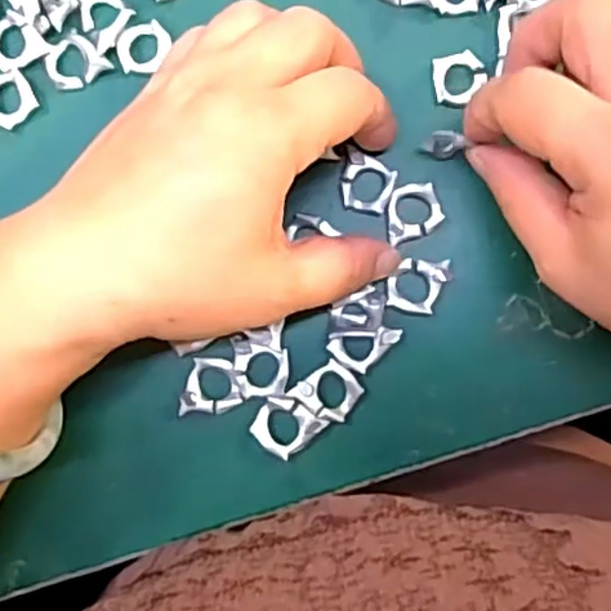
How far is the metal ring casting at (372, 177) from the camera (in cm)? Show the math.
Endpoints: (373, 155), (357, 212)
True size ≈ 2.1 cm
Apparent size = √((373 - 357)² + (212 - 155)²) = 59 px
Focal length ≈ 750 px
Distance = focal length · true size / apparent size = 750 · 2.1 / 59 = 26.7 cm
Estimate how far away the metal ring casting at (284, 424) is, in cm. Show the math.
Endpoints: (261, 448), (307, 406)
True size ≈ 2.2 cm
Apparent size = √((307 - 261)² + (448 - 406)²) = 62 px
Distance = focal length · true size / apparent size = 750 · 2.2 / 62 = 26.6 cm
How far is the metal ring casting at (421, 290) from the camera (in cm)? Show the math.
Endpoints: (385, 283), (447, 283)
True size ≈ 2.3 cm
Apparent size = 447 - 385 = 62 px
Distance = focal length · true size / apparent size = 750 · 2.3 / 62 = 27.8 cm
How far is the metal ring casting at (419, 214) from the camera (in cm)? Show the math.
Endpoints: (413, 182), (413, 241)
True size ≈ 2.1 cm
Apparent size = 241 - 182 = 59 px
Distance = focal length · true size / apparent size = 750 · 2.1 / 59 = 26.7 cm
